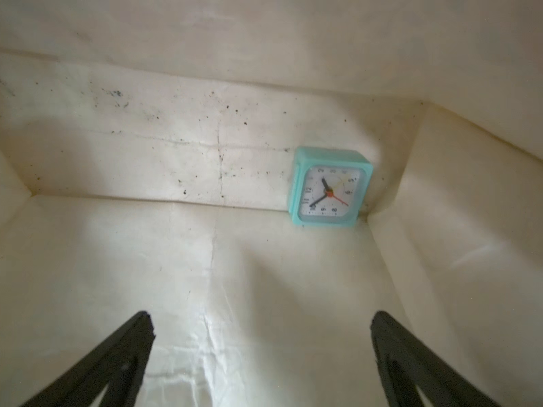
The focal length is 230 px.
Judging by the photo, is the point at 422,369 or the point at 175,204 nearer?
the point at 422,369

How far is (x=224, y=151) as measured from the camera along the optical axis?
19.1 cm

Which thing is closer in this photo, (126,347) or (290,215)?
(126,347)

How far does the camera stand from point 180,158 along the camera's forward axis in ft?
0.628

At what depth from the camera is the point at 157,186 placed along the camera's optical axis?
0.205m

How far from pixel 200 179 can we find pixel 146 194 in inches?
2.10

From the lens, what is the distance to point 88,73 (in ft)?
0.501

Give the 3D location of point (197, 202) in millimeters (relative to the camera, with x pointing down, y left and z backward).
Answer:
(-1, 69, -212)

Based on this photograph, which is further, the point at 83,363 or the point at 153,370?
the point at 153,370

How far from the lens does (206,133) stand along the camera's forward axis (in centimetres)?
18.1

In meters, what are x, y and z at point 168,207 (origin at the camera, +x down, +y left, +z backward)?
(0.003, 0.092, -0.201)

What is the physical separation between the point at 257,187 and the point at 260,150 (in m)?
0.034

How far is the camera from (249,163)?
0.654 feet

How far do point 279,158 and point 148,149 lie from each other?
110 millimetres

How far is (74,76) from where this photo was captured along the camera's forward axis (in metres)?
0.154

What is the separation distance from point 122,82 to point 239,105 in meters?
0.083

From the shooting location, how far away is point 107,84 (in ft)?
0.515

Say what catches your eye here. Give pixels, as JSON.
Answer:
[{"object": "alarm clock", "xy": [330, 192]}]
